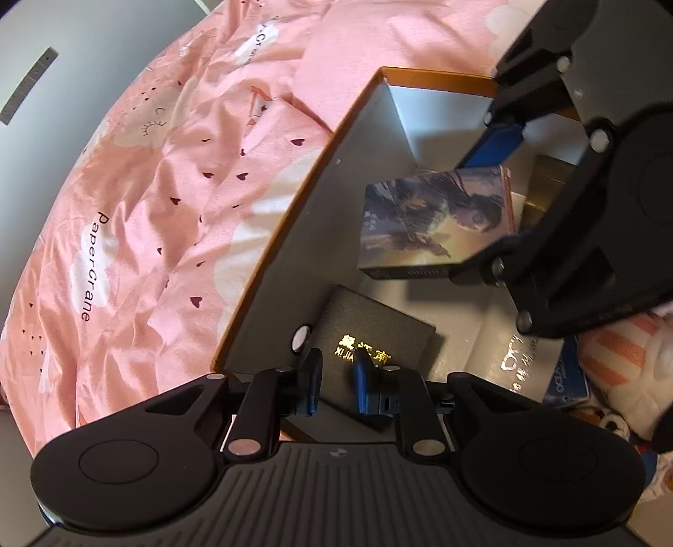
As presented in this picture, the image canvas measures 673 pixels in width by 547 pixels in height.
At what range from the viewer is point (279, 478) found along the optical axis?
2.00 inches

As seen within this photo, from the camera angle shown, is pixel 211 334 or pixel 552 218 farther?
pixel 211 334

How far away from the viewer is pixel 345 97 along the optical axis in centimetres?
25.0

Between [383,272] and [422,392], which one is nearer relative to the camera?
[422,392]

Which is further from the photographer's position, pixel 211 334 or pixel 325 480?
pixel 211 334

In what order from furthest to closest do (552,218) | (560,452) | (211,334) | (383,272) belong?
(211,334) → (383,272) → (552,218) → (560,452)

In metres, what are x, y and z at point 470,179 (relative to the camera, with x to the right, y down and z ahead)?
(0.069, -0.055, 0.148)

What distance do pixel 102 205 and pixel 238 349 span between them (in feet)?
1.22

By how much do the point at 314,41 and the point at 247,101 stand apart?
0.14 m

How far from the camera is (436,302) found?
0.21 meters

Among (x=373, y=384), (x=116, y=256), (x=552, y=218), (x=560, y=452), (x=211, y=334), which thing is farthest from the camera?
(x=116, y=256)

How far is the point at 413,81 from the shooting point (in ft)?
0.54

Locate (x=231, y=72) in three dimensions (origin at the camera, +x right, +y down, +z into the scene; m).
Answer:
(-0.176, -0.348, 0.408)

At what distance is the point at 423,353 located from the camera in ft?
0.66

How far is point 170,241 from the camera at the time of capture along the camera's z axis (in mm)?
315

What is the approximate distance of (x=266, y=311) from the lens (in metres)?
0.17

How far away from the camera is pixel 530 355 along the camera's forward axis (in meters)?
0.15

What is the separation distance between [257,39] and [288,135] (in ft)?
1.04

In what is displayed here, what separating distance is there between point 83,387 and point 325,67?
19.24 inches

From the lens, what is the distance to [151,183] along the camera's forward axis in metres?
0.34

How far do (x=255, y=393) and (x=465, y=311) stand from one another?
16.2 centimetres

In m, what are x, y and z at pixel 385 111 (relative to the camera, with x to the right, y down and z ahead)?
(0.031, -0.116, 0.187)

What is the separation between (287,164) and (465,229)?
19.3 centimetres
